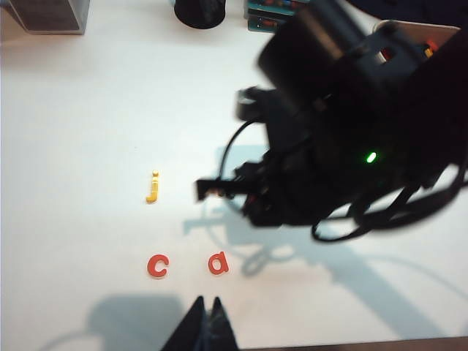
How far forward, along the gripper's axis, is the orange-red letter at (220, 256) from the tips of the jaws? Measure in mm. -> ~225 mm.
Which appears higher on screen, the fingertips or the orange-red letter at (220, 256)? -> The orange-red letter at (220, 256).
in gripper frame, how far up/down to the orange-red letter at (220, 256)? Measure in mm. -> Down: 186 mm.
